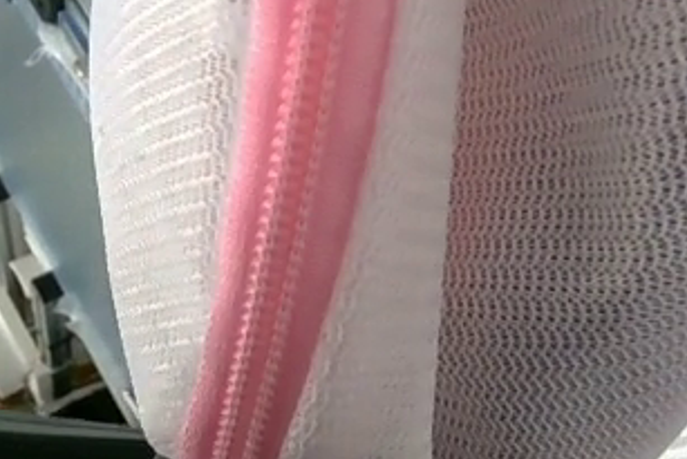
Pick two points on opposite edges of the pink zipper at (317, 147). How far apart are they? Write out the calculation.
Physical size: about 1.1 cm
Endpoints: (240, 136), (370, 156)
Size in the image = sqrt((370 - 240)^2 + (156 - 136)^2) = 132 px
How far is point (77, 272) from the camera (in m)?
0.77
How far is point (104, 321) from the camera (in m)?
0.76
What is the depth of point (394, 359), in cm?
8.3
